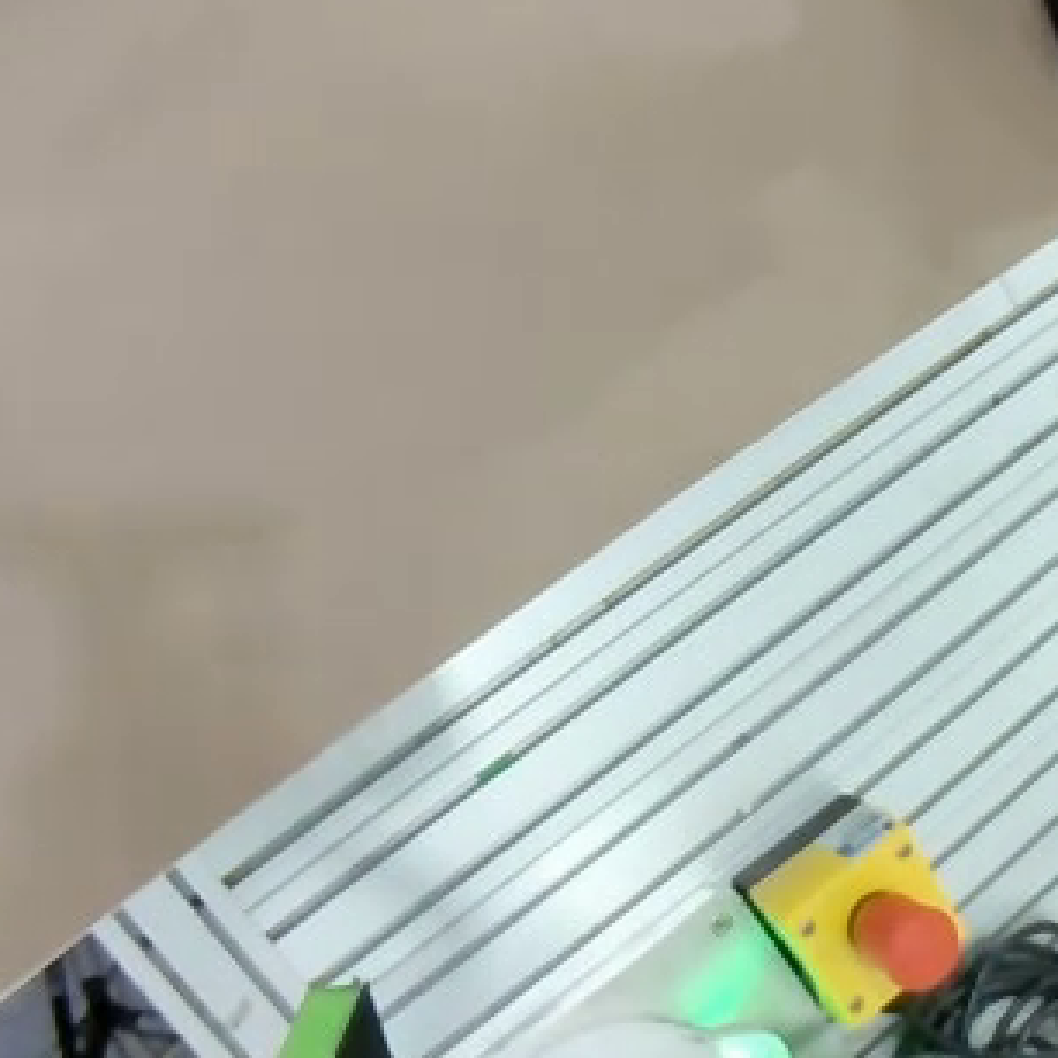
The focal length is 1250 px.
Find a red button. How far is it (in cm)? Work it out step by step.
Location: (911, 938)
Edge pixels: (869, 897), (950, 977)
Span in the image = sqrt((950 - 869)^2 + (977 - 897)^2) = 114 px
Physical span: about 5.0 cm
Depth = focal length * physical span / span in the image = 1250 * 5.0 / 114 = 54.8 cm
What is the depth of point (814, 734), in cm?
60.2
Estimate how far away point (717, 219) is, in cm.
41.1
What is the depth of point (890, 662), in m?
0.614
